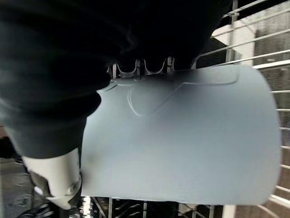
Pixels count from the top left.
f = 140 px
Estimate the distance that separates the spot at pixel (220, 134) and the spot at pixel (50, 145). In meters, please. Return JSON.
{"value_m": 0.088}

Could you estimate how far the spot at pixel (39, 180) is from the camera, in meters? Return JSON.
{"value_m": 0.072}

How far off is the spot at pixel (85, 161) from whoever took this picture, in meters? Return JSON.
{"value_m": 0.095}

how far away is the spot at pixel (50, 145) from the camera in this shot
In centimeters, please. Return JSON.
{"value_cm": 6.3}

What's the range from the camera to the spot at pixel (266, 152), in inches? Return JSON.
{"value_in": 3.1}

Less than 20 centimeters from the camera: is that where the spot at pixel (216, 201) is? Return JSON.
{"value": true}

